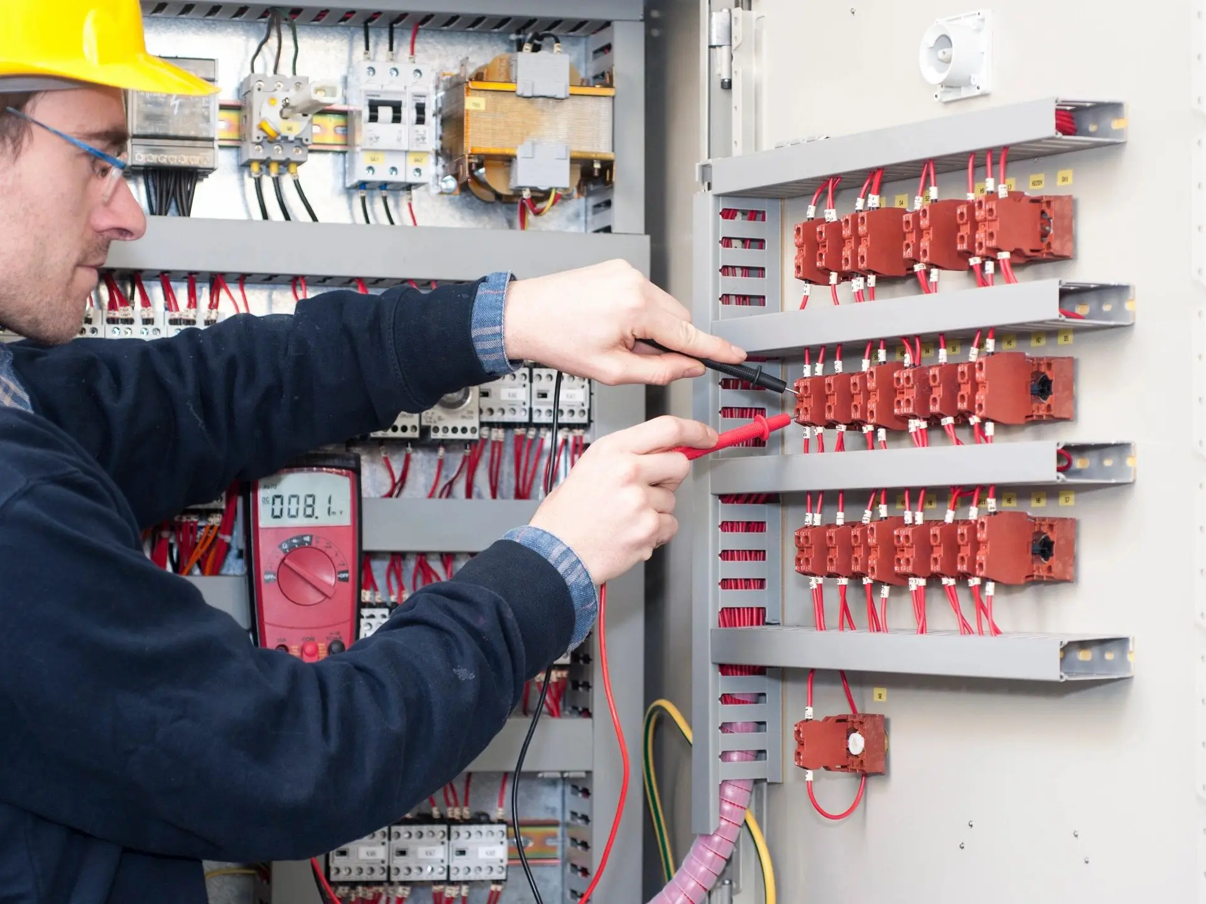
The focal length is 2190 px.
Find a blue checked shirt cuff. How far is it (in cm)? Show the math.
Position in the image: (566, 572)
Edge pixels: (532, 527), (594, 624)
Size in pixels = √((594 - 532)² + (624 - 527)²) = 115 px
Actual size ≈ 8.3 cm
Depth = focal length · actual size / size in pixels = 2190 · 8.3 / 115 = 158.1 cm
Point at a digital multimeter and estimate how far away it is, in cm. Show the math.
Position in the image: (305, 557)
Edge pixels: (303, 658), (311, 456)
Size in pixels = √((311 - 303)² + (658 - 456)²) = 202 px
Actual size ≈ 18.0 cm
Depth = focal length · actual size / size in pixels = 2190 · 18.0 / 202 = 195.1 cm
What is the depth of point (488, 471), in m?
2.107
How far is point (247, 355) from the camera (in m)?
1.802
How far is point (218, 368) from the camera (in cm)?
179.2
